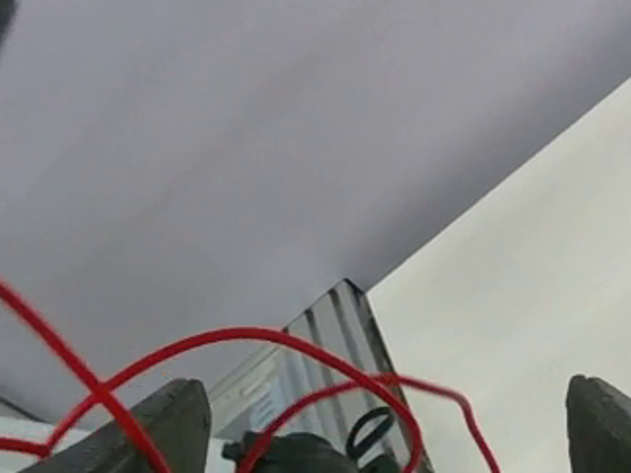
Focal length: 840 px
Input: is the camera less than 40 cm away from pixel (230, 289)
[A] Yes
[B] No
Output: B
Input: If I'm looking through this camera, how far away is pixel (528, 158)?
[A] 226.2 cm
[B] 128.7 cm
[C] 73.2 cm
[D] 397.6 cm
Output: C
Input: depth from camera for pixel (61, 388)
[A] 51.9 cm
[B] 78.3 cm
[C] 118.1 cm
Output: B
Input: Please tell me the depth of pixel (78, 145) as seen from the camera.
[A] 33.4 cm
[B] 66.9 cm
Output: B
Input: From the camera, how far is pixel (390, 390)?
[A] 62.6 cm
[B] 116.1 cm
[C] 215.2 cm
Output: A
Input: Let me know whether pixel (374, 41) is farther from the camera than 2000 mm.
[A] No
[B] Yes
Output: A
